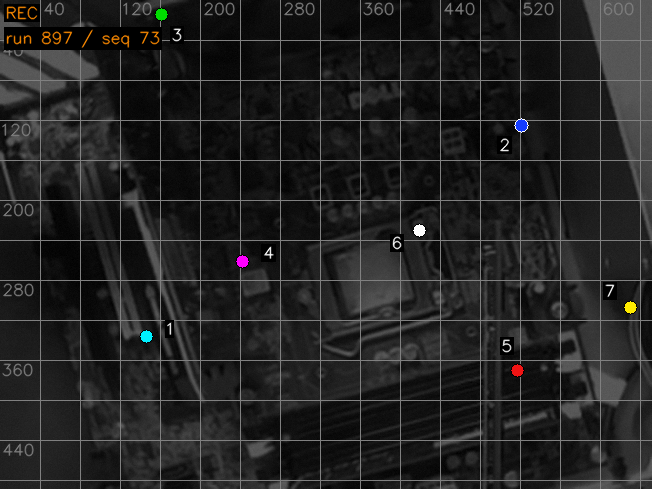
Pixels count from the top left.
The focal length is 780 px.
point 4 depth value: 387 millimetres
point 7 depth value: 345 millimetres
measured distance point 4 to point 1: 60 millimetres
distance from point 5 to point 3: 217 millimetres
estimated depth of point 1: 392 millimetres
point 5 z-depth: 356 millimetres
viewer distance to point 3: 251 millimetres
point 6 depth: 371 millimetres
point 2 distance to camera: 370 millimetres
